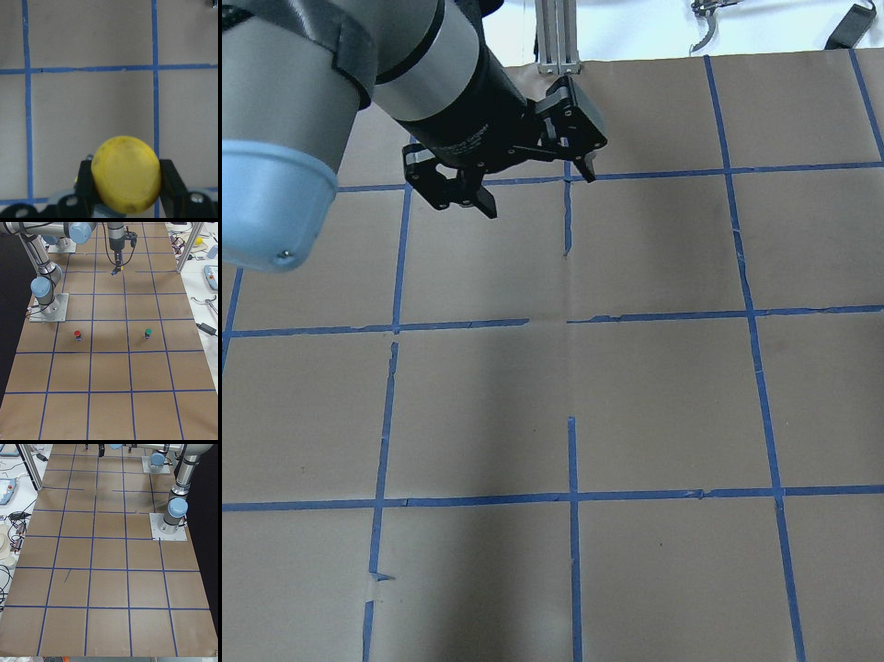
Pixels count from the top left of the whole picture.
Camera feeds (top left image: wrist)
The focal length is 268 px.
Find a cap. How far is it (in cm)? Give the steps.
Position in the image: (126, 171)
Endpoints: (93, 178), (159, 171)
Apparent span = √((159 - 93)² + (178 - 171)²) = 66 px
Real span ≈ 3.6 cm
Depth = focal length × real span / apparent span = 268 × 3.6 / 66 = 14.6 cm
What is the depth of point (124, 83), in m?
0.506
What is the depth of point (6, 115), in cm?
49.3
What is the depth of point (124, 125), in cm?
50.9
